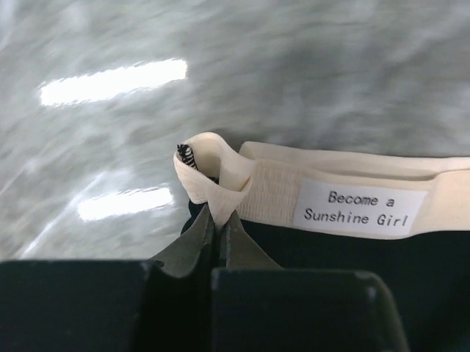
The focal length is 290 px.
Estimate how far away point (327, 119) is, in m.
0.146
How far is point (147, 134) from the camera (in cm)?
14.3
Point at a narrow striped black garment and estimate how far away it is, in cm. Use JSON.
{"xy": [185, 150], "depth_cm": 13.2}
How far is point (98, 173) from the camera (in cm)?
14.7
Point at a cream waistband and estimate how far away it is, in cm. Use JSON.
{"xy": [356, 194], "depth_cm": 15.5}
